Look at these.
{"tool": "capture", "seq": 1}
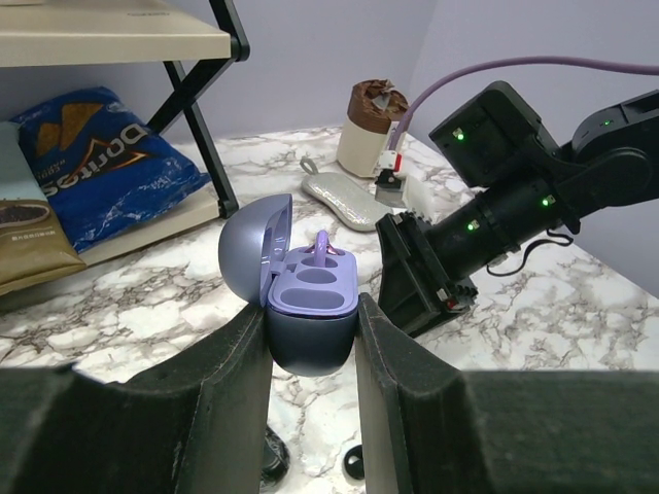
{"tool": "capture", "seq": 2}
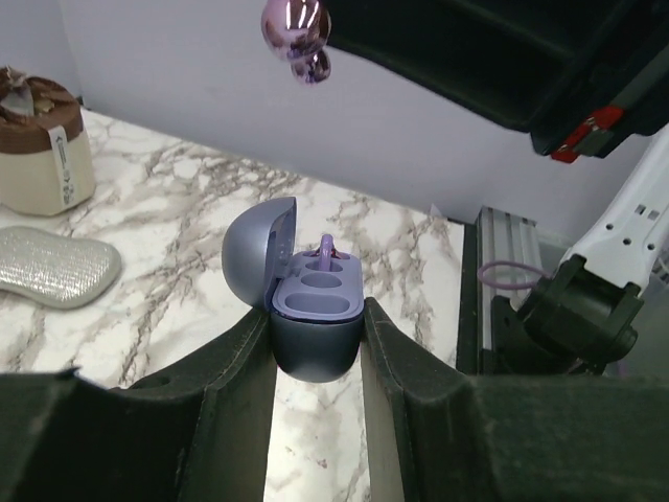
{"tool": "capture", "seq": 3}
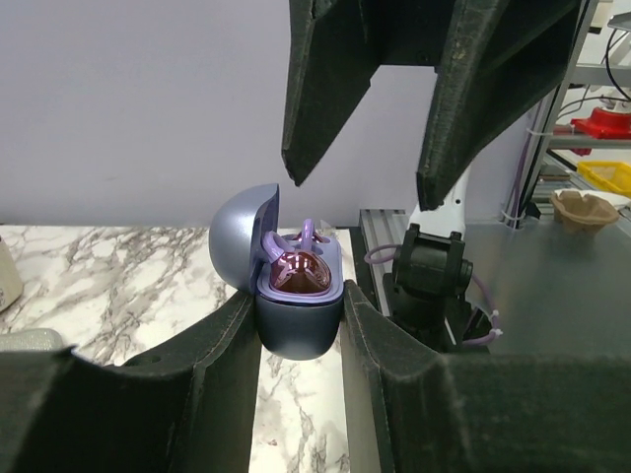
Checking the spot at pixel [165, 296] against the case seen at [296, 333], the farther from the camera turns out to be the spot at pixel [165, 296].
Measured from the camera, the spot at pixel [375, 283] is 23.9 inches away.
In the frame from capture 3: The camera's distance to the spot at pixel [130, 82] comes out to 25.0 inches.
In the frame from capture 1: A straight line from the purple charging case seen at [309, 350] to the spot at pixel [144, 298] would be 14.1 inches long.
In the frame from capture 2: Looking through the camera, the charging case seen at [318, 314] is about 4.4 inches away.
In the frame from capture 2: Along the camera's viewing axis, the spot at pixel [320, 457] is 13.7 inches out.
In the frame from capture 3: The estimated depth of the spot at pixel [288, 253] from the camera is 4.6 inches.
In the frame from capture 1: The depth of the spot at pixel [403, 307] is 14.4 inches.
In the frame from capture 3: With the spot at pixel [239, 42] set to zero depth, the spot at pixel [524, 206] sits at 5.5 inches.
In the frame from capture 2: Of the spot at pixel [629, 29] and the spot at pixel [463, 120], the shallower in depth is the spot at pixel [629, 29].
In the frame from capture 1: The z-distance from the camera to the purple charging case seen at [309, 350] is 4.5 inches.
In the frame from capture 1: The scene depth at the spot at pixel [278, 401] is 14.3 inches.
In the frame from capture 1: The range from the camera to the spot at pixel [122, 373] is 13.9 inches.
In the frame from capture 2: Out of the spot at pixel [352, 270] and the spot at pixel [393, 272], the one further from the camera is the spot at pixel [393, 272].
